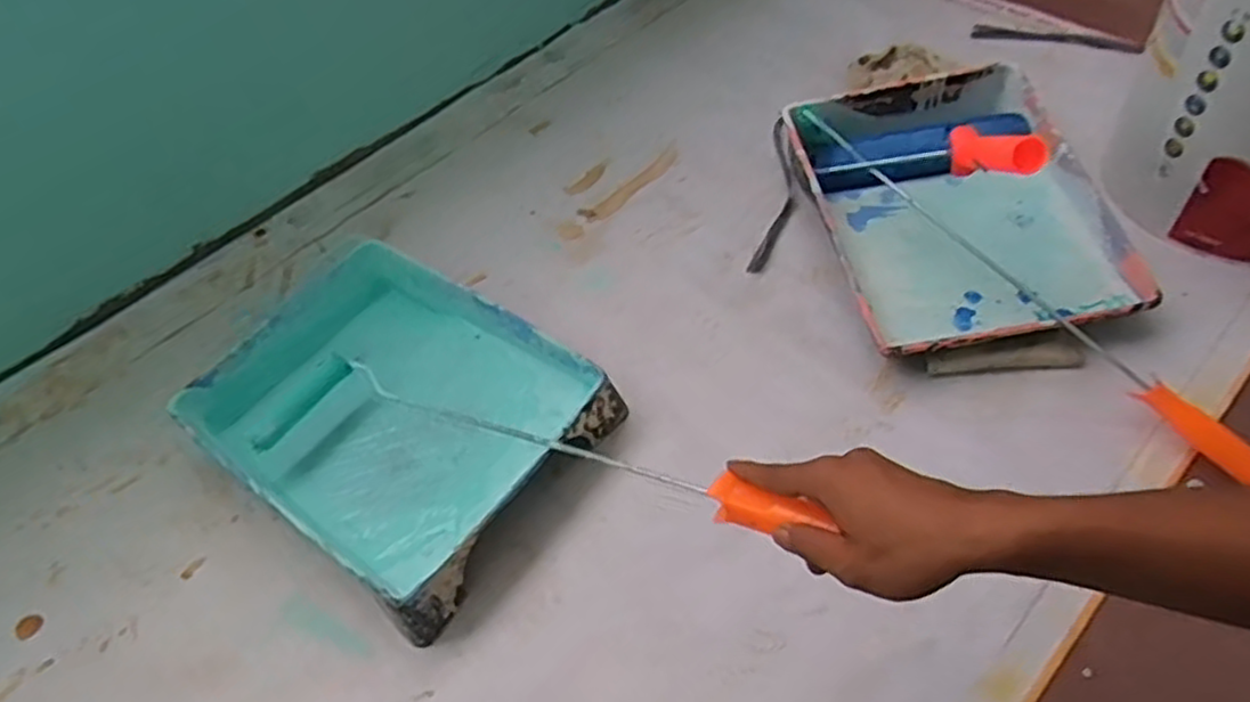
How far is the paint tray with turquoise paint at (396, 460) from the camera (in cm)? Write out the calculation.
Endpoints: (180, 389), (440, 632)
True size: about 34.4 cm
Size in pixels = sqrt((440 - 180)^2 + (632 - 389)^2) = 356 px
Focal length: about 800 px
Depth = focal length * true size / size in pixels = 800 * 34.4 / 356 = 77.3 cm
